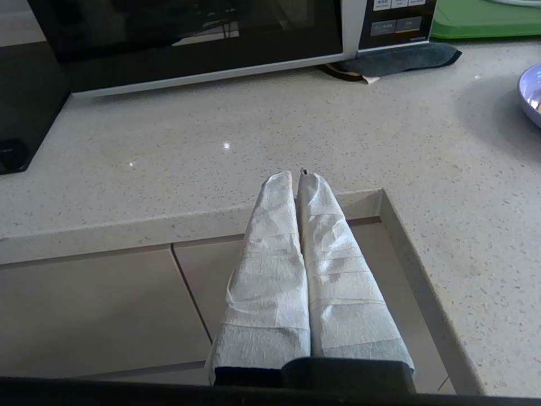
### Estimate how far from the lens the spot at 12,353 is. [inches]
around 16.7 inches

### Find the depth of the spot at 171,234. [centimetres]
around 34.6 centimetres

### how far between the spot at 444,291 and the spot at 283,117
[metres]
around 0.273 metres

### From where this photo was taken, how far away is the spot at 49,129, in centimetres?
around 46.7 centimetres

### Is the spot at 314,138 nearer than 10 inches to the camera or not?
no

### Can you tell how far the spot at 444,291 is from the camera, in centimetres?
around 26.5 centimetres

